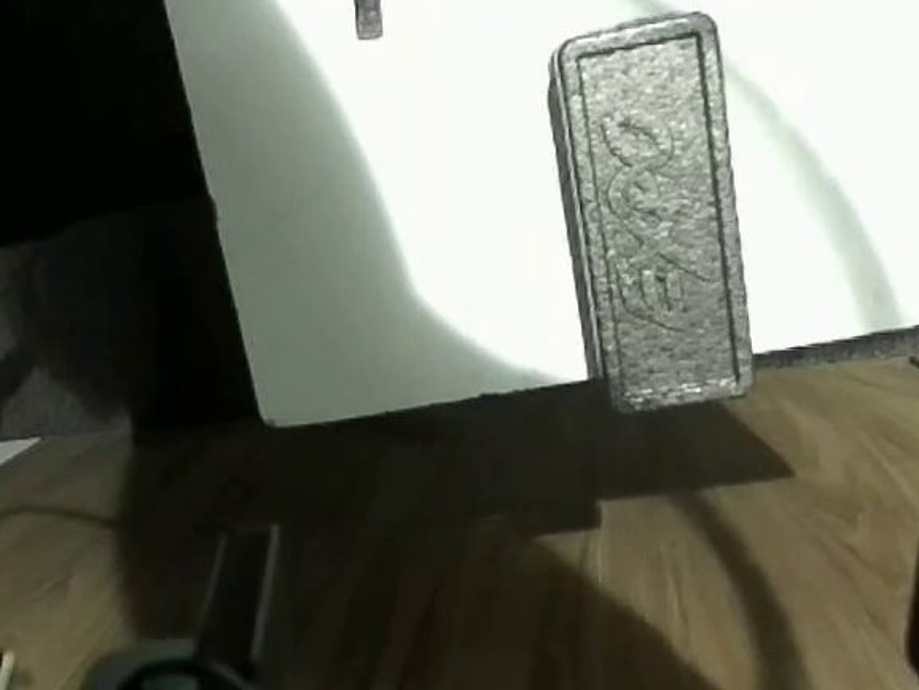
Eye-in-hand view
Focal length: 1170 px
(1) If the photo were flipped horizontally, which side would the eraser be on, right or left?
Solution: left
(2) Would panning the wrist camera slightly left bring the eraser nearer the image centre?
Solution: no
